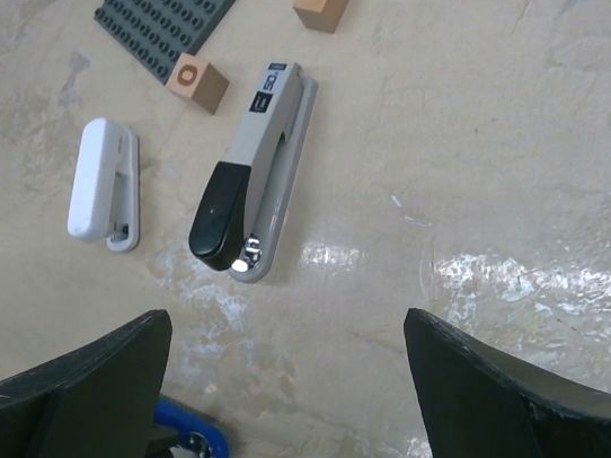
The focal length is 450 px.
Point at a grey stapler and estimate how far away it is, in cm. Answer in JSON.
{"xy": [241, 209], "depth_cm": 27.4}
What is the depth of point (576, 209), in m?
0.241
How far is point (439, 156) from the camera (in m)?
0.276
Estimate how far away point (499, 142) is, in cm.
26.2
